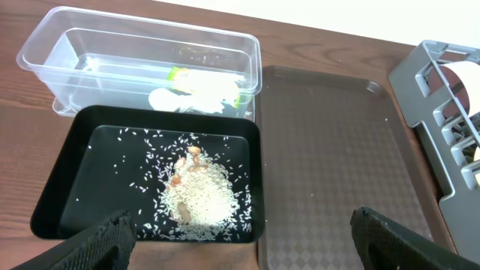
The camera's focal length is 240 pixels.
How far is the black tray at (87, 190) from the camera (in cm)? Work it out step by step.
Actual size: about 18.5 cm
Edge pixels: (147, 240), (150, 111)
Size in pixels = sqrt((150 - 147)^2 + (240 - 111)^2) = 129 px
Distance from the camera = focal length * actual size / size in pixels = 240 * 18.5 / 129 = 34.4 cm
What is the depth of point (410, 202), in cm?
40.9
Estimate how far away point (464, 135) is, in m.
0.399
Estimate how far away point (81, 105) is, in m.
0.377
